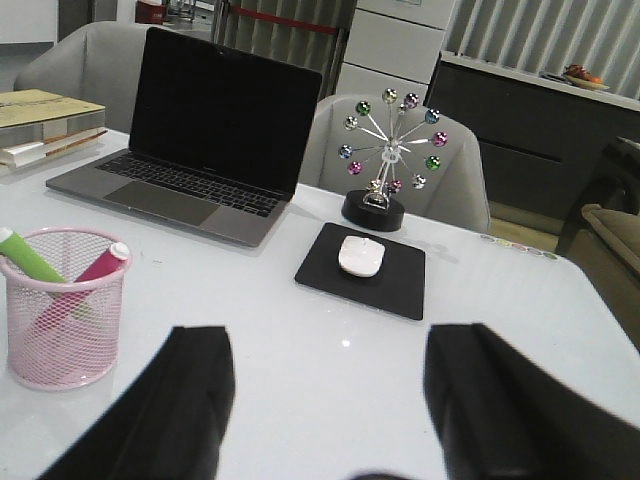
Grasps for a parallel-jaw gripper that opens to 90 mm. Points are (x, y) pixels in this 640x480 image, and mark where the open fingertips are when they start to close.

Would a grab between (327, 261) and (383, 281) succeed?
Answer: Yes

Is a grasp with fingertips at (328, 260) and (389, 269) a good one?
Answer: Yes

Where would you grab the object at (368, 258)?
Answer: [[331, 255], [386, 271]]

